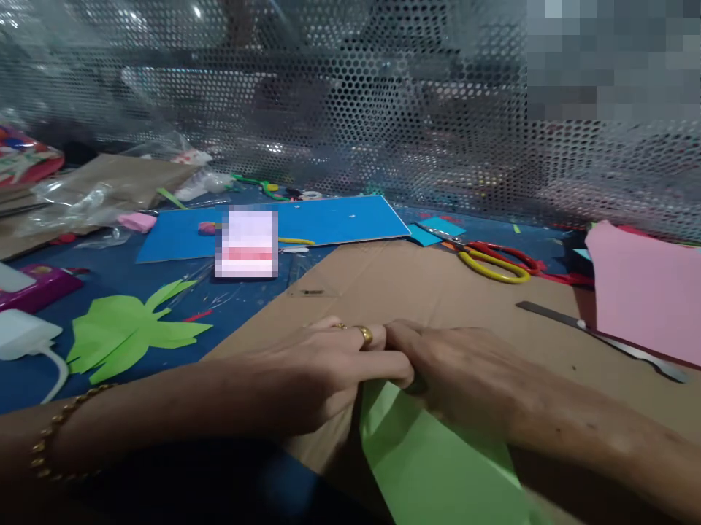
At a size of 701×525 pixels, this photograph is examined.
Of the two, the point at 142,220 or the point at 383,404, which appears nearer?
the point at 383,404

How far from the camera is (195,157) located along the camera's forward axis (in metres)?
0.47

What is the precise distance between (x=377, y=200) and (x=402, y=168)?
0.14 meters

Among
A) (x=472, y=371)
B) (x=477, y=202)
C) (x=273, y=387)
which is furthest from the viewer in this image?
(x=477, y=202)

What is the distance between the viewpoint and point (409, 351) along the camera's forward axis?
0.547 ft

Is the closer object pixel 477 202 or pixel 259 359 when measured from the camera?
pixel 259 359

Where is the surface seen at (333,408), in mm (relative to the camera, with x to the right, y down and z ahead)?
(-11, 125, 145)

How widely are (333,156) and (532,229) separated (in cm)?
46.5

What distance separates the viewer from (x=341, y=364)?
13.4 centimetres

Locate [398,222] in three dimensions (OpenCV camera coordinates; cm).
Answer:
(8.1, -9.2, 39.5)

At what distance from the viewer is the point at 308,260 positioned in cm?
32.6

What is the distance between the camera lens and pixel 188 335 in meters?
0.22

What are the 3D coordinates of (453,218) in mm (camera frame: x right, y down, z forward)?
(206, -116, 472)

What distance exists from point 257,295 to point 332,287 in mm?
92

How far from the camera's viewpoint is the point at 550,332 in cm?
25.8

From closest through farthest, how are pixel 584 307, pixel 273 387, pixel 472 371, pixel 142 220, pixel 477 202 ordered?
pixel 273 387 → pixel 472 371 → pixel 584 307 → pixel 142 220 → pixel 477 202

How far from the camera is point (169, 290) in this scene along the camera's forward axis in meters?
0.26

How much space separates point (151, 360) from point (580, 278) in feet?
1.78

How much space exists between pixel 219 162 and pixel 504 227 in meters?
0.69

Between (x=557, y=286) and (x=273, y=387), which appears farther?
(x=557, y=286)

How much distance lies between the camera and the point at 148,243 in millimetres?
321

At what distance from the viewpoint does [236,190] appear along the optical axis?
50.5 cm

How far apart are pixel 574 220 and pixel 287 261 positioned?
1.768ft
